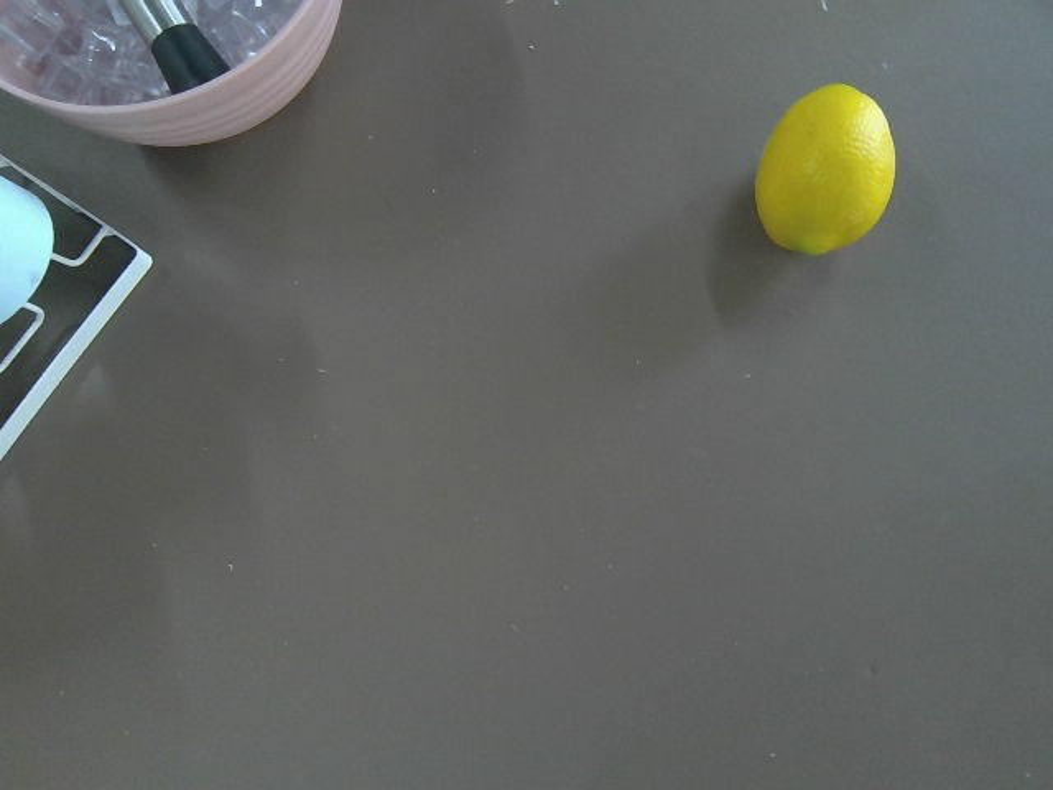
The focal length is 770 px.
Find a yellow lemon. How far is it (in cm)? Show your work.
Pixel: (828, 163)
Endpoints: (801, 251), (855, 90)
Apparent size = √((855 − 801)² + (251 − 90)²) = 170 px
Physical size ≈ 8.1 cm
Distance = focal length × physical size / apparent size = 770 × 8.1 / 170 = 36.7 cm
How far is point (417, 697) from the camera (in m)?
0.381
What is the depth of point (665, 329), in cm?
41.3
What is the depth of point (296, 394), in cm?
40.9
